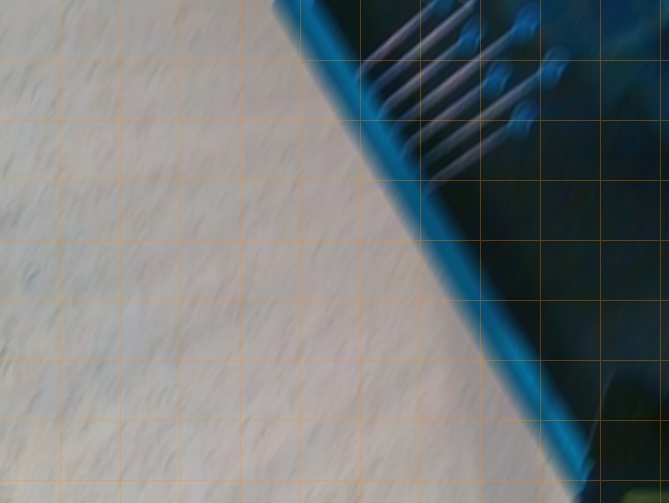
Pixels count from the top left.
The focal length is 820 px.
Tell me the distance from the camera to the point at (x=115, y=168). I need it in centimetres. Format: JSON {"result_cm": 44.1}
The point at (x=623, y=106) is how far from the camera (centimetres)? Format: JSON {"result_cm": 58.3}
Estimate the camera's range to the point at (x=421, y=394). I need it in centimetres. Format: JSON {"result_cm": 52.6}
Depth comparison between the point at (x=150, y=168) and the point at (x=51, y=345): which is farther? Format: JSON {"result": "point at (x=150, y=168)"}
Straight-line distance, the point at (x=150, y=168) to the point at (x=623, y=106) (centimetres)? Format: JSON {"result_cm": 33.2}
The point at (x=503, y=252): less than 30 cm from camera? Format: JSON {"result": false}
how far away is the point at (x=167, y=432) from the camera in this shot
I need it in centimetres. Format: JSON {"result_cm": 37.9}
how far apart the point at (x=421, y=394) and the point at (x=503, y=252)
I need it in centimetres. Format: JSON {"result_cm": 17.7}
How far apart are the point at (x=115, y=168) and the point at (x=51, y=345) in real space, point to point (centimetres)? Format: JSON {"result_cm": 11.7}
